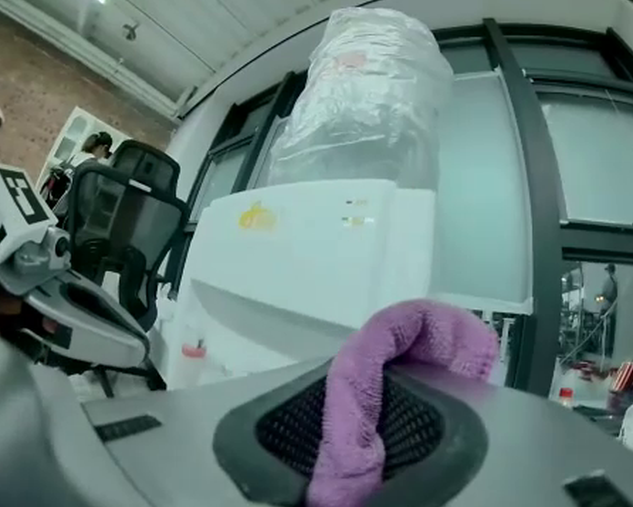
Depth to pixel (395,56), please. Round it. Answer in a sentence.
Pixel (395,56) is at a depth of 24 centimetres.
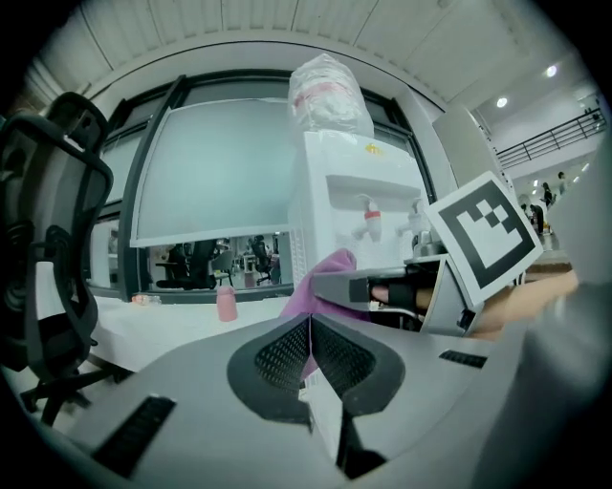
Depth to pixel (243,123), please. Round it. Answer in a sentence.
Pixel (243,123) is at a depth of 86 centimetres.
